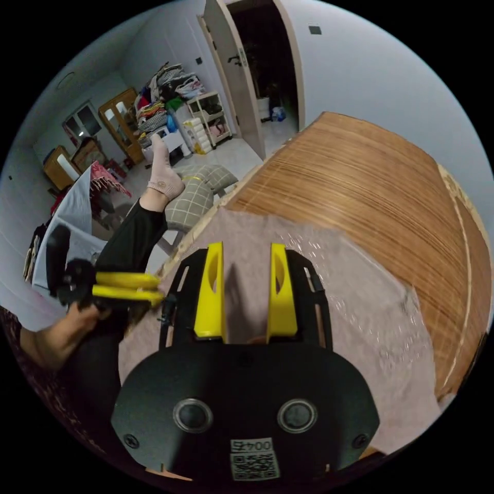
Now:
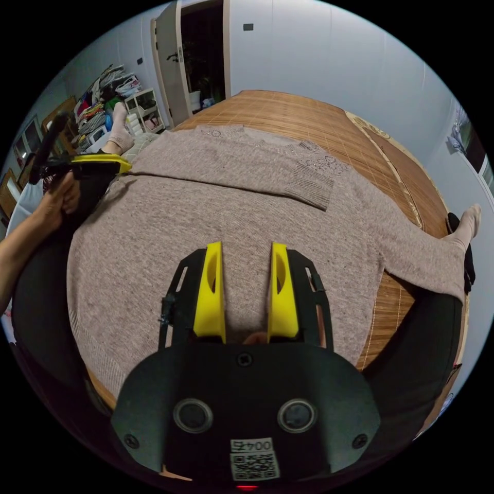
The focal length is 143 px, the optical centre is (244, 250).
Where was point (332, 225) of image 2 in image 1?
out of view
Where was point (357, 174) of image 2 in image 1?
out of view
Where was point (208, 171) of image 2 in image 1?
hidden
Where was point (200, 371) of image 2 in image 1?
on the gripper
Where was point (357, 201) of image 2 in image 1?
out of view
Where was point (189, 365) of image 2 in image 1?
on the gripper
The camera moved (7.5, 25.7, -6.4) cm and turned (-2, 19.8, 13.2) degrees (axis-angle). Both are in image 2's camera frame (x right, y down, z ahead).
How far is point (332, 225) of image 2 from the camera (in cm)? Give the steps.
Match in image 1: out of view, so can't triangulate
Depth by eye ≈ 17.9 cm
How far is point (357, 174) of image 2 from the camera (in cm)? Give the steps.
Match in image 1: out of view, so can't triangulate
Depth by eye ≈ 23.4 cm
